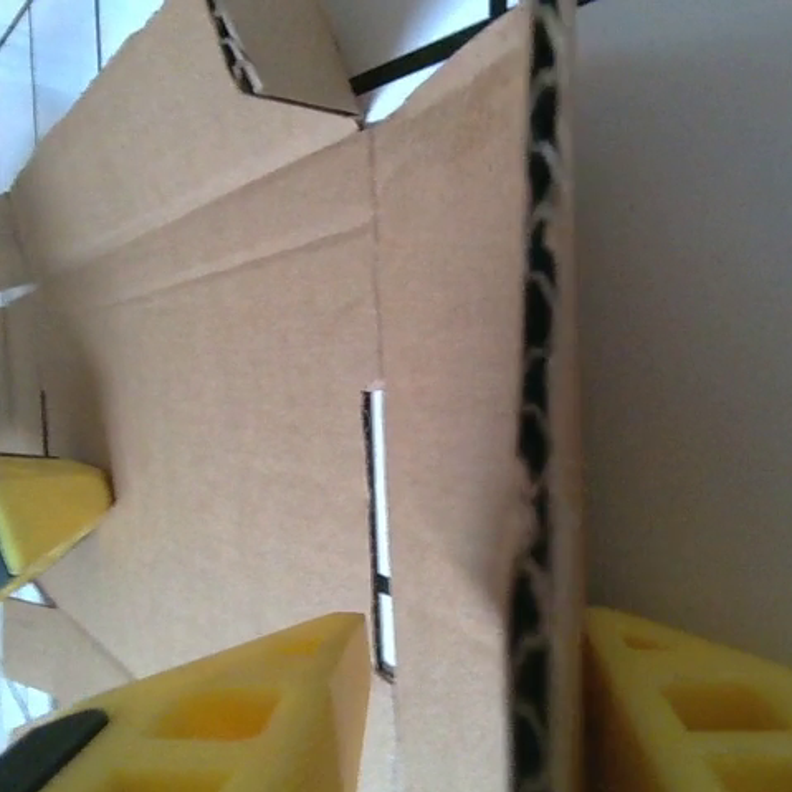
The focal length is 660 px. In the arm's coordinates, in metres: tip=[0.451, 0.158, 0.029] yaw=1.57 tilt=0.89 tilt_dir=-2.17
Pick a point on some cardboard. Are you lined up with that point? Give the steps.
Cardboard: at (245, 260)
Where the gripper would land if it went straight down: (474, 643)
Offset right in the image ≈ -0.082 m
Offset up in the image ≈ 0.069 m
Image right, in the arm's axes = (cos(yaw), sin(yaw)) = (cos(1.57), sin(1.57)) = (0.001, 1.000)
Image up, in the arm's axes = (-sin(yaw), cos(yaw)) = (-1.000, 0.001)
Move = offset right × image right + offset up × image up = -0.082 × (0.001, 1.000) + 0.069 × (-1.000, 0.001) = (-0.069, -0.082) m
Target = tip + move = (0.451, 0.158) + (-0.069, -0.082) = (0.382, 0.076) m
Distance to move = √((-0.069)² + (-0.082)²) = 0.107 m
Lined up (within 0.02 m)? 0.107 ≥ 0.02, so no
